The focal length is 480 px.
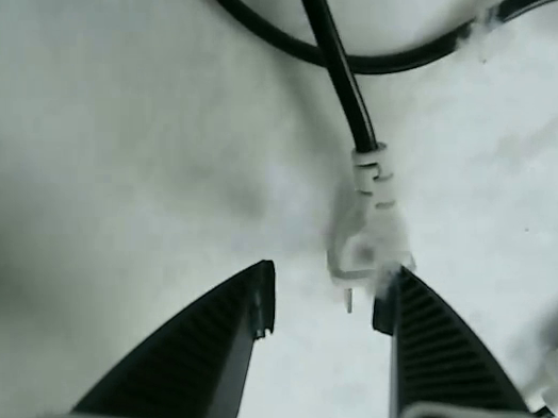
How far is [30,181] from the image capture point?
0.132 meters

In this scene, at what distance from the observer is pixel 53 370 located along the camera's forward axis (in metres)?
0.152

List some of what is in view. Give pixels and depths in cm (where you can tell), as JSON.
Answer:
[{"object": "black cord", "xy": [331, 57]}, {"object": "loose two-prong plug", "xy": [368, 243], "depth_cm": 12.8}]

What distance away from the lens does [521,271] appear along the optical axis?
144 millimetres

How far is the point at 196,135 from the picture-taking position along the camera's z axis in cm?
12.9

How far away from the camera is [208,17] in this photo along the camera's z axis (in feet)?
0.392

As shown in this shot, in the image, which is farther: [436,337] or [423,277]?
[423,277]

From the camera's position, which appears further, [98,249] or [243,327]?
[98,249]

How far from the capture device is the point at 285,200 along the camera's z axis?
0.135 meters

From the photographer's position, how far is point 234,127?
0.128 m

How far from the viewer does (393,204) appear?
127 mm

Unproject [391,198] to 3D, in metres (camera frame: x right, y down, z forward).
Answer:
(0.030, -0.003, 0.125)

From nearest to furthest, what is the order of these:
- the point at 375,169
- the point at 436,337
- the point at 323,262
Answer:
the point at 436,337 → the point at 375,169 → the point at 323,262

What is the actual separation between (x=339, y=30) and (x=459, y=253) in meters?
0.073

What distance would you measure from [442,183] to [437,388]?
0.066m

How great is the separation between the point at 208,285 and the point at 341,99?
0.220ft

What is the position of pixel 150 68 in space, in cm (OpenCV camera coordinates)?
(-3.2, -3.5, 12.3)

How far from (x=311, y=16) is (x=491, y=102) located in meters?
0.055
